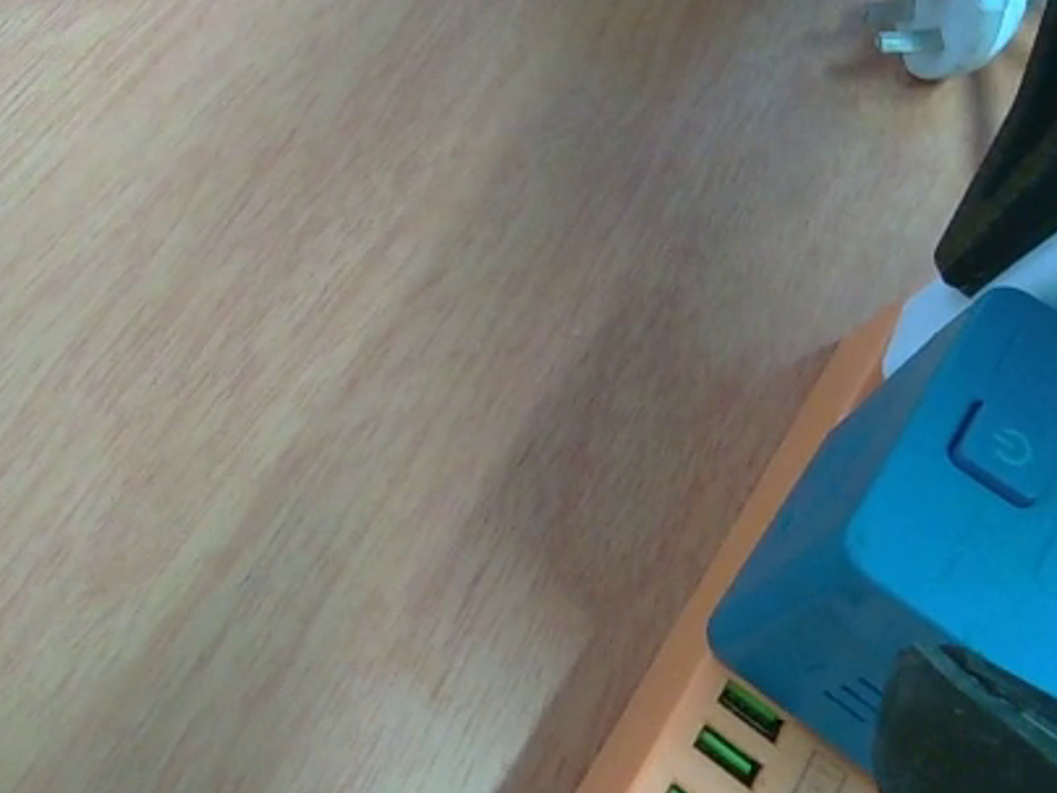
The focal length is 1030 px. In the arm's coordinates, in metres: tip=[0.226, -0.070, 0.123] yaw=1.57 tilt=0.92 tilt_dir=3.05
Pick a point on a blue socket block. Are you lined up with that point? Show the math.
Blue socket block: at (1024, 503)
Where the gripper would land if lowered straight down: (335, 776)
Error right in the image ≈ 0.091 m
Error up in the image ≈ 0.031 m
Image right, in the arm's axes = (cos(yaw), sin(yaw)) = (cos(1.57), sin(1.57)) = (0.001, 1.000)
Image up, in the arm's axes = (-sin(yaw), cos(yaw)) = (-1.000, 0.001)
Move = error right × image right + error up × image up = 0.091 × (0.001, 1.000) + 0.031 × (-1.000, 0.001) = (-0.031, 0.091) m
New position = tip + move = (0.226, -0.070) + (-0.031, 0.091) = (0.195, 0.021) m
Length of the move = √((-0.031)² + 0.091²) = 0.096 m
Lined up (within 0.02 m)? 0.096 ≥ 0.02, so no
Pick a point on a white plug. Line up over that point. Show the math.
White plug: at (956, 11)
Where the gripper would land if lowered straight down: (335, 776)
Error right in the image ≈ 0.162 m
Error up in the image ≈ 0.193 m
Image right, in the arm's axes = (cos(yaw), sin(yaw)) = (cos(1.57), sin(1.57)) = (0.001, 1.000)
Image up, in the arm's axes = (-sin(yaw), cos(yaw)) = (-1.000, 0.001)
Move = error right × image right + error up × image up = 0.162 × (0.001, 1.000) + 0.193 × (-1.000, 0.001) = (-0.193, 0.162) m
New position = tip + move = (0.226, -0.070) + (-0.193, 0.162) = (0.033, 0.092) m
Length of the move = √((-0.193)² + 0.162²) = 0.252 m
Lined up already (within 0.02 m)? 0.252 ≥ 0.02, so no
